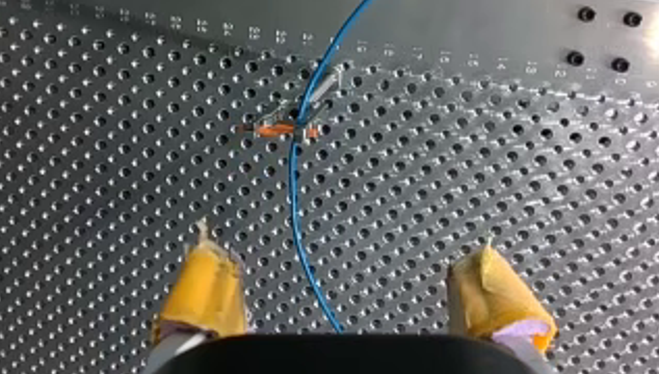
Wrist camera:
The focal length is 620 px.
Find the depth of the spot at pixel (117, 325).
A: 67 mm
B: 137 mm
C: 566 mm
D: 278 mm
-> C
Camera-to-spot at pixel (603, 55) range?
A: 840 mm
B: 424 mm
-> B
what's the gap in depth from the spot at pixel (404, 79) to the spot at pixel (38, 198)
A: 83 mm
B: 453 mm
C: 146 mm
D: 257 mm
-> A
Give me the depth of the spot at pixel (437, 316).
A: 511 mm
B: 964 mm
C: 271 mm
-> A
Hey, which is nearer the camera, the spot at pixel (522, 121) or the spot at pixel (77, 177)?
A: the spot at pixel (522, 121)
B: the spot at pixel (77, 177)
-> A
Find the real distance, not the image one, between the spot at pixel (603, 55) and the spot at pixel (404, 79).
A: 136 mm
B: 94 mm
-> A
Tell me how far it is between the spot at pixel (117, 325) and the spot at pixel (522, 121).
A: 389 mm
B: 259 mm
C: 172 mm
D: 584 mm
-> A
